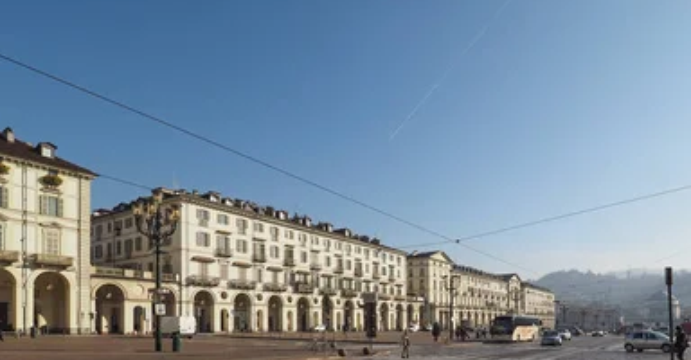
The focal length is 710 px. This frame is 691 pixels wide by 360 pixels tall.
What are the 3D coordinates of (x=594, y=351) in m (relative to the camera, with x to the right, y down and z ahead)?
(14.35, 9.89, 39.68)

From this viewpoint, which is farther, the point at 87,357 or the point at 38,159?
the point at 38,159

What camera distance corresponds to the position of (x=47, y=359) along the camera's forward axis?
1029 inches

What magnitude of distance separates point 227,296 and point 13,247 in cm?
2806

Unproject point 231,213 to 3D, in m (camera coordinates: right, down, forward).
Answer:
(-12.38, 3.66, 78.48)

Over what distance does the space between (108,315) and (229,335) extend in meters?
10.9

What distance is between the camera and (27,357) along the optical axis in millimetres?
27066

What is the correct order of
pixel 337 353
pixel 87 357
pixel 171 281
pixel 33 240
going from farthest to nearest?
1. pixel 171 281
2. pixel 33 240
3. pixel 337 353
4. pixel 87 357

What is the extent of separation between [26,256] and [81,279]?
555 centimetres

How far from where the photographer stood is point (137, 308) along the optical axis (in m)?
66.3

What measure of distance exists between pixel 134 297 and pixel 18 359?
1591 inches

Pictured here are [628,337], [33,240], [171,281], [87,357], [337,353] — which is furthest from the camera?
[171,281]

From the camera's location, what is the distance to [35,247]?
5356cm

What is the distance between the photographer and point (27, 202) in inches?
2102

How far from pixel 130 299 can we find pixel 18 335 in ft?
54.6

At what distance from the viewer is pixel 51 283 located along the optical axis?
2243 inches

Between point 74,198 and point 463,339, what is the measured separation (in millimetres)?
35210

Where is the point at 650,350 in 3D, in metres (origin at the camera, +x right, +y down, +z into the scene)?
(18.50, 10.31, 41.57)

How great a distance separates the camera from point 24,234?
52.7 m

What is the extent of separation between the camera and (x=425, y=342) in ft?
186

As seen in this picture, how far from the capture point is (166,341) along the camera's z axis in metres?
47.1

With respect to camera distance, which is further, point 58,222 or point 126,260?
point 126,260

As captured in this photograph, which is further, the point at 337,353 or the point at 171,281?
the point at 171,281
